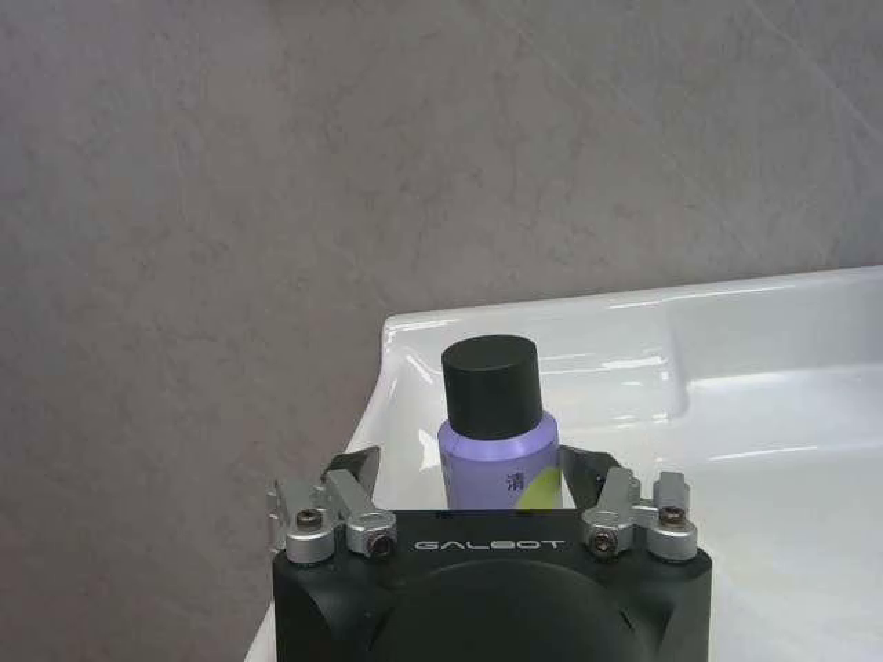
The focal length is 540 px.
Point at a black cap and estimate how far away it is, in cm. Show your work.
Location: (491, 373)
Opposite edges: (445, 392), (538, 382)
Size in the image = √((538 - 445)² + (392 - 382)²) = 94 px
Physical size ≈ 3.3 cm
Depth = focal length × physical size / size in the image = 540 × 3.3 / 94 = 19.0 cm
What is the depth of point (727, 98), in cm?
36.7
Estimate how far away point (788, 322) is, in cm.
38.5
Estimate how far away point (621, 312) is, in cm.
39.5
